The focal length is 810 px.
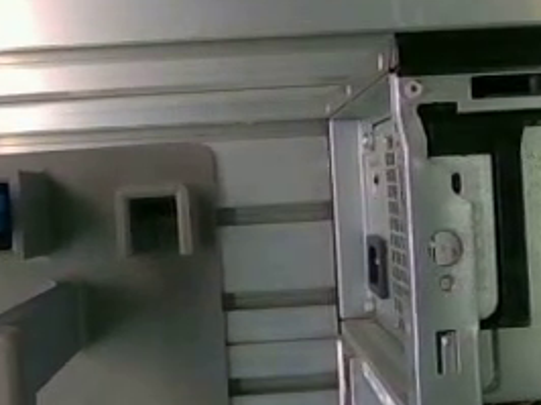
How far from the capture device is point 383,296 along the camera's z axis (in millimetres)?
330

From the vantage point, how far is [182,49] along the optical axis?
377 mm

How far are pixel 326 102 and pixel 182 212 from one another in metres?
0.093

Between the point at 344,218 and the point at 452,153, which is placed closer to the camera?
the point at 452,153

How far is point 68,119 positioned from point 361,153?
5.42 inches

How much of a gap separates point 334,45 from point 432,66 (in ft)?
0.569

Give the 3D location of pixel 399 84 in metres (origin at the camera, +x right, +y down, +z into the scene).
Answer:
(0.034, -0.031, 0.212)

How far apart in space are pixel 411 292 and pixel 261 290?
0.176m

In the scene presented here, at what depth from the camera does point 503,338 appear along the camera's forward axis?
8.79 inches

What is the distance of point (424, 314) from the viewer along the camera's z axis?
0.684ft

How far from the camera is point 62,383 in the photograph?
37.1cm

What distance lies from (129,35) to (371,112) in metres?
0.126

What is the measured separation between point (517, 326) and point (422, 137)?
55 millimetres

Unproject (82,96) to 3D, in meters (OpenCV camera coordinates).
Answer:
(-0.089, -0.050, 0.376)

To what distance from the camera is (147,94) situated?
1.237ft

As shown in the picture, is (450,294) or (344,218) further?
(344,218)

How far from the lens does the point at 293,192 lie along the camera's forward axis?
38.0 centimetres

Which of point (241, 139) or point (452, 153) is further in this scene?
point (241, 139)

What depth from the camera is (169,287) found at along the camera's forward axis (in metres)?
0.373

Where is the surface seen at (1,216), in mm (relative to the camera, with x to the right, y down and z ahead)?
(-111, 6, 331)

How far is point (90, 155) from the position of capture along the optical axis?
371 mm
